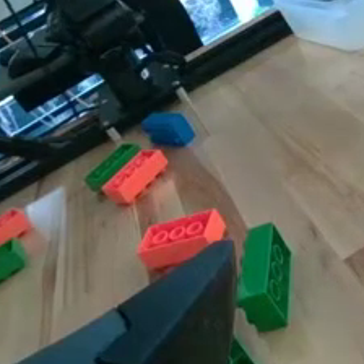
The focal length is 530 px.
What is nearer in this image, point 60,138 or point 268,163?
point 268,163

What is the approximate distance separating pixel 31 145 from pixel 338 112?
44.7 cm

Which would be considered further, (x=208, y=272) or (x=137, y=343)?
(x=208, y=272)

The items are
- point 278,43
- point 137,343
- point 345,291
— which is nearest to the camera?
point 137,343

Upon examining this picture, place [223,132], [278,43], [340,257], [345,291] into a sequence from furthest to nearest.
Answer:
[278,43]
[223,132]
[340,257]
[345,291]

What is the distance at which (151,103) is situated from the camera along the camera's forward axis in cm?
75.2

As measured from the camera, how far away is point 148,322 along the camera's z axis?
0.244 ft

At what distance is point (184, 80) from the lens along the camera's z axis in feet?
2.505

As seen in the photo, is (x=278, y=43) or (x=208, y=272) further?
(x=278, y=43)

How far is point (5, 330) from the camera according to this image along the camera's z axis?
49.7 cm

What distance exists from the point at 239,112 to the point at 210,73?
0.564 ft

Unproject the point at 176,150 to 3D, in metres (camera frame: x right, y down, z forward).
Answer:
(-0.003, -0.036, 0.618)

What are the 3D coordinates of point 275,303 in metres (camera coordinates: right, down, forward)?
(0.056, 0.072, 0.311)

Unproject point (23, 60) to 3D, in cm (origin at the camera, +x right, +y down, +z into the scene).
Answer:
(-30.4, -24.2, 114.6)

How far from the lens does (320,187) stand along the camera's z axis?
408mm

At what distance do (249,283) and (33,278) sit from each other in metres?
0.292

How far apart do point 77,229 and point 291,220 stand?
26.8 cm

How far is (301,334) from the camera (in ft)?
0.998

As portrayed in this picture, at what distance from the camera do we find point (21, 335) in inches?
18.70

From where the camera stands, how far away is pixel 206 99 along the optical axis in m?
0.698

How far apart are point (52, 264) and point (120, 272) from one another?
108mm

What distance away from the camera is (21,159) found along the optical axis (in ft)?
2.690

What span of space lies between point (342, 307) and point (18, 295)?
338mm
